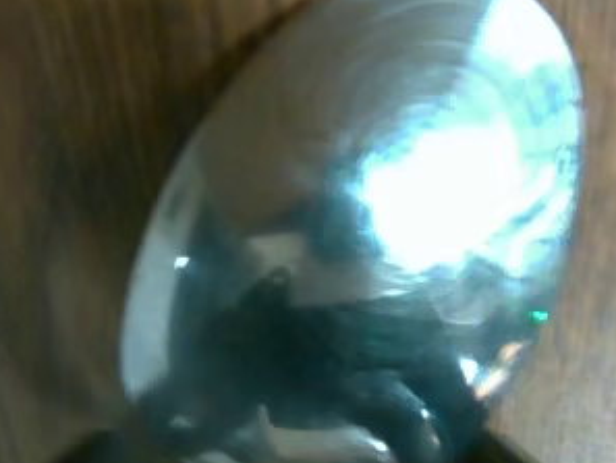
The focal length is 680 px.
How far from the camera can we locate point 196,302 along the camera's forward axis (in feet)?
0.245

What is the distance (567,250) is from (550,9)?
0.088 ft

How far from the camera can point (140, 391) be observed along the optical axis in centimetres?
8.0

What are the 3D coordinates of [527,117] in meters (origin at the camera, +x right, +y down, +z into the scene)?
(0.022, -0.012, 0.068)

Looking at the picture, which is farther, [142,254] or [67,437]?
[67,437]

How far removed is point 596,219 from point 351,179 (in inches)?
1.16

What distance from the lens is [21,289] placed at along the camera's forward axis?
9.1 centimetres

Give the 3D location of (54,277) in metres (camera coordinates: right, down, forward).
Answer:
(-0.034, 0.006, 0.090)

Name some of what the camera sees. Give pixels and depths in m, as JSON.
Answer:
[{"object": "large spoon", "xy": [374, 202], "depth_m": 0.070}]

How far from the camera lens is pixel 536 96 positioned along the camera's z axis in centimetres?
6.8

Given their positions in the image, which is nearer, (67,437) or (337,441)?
(337,441)

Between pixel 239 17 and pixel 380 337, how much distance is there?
0.037m

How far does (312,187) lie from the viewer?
2.74 inches

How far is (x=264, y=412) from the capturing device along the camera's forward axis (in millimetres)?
77

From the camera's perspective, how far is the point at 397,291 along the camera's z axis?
0.238 ft

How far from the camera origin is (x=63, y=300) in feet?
0.300
